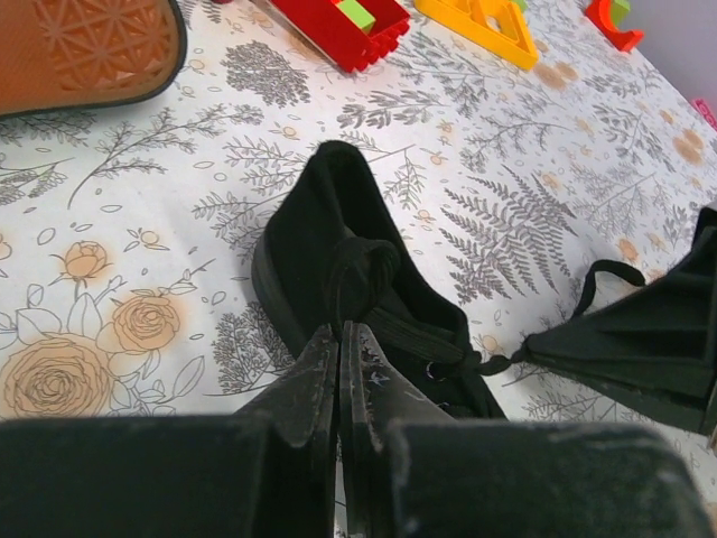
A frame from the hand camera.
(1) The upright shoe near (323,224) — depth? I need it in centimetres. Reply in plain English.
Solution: The estimated depth of the upright shoe near (323,224) from the camera is 19.4 centimetres.
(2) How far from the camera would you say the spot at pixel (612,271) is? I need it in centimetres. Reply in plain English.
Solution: From the viewpoint of this photo, the spot at pixel (612,271) is 35.7 centimetres away.
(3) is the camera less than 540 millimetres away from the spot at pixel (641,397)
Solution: Yes.
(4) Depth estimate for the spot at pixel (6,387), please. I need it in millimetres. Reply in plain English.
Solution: From where the picture was taken, the spot at pixel (6,387) is about 175 millimetres away.
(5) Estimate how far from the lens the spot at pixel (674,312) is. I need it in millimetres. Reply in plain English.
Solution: From the lens, the spot at pixel (674,312) is about 231 millimetres away.
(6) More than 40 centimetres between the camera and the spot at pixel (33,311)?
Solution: No.
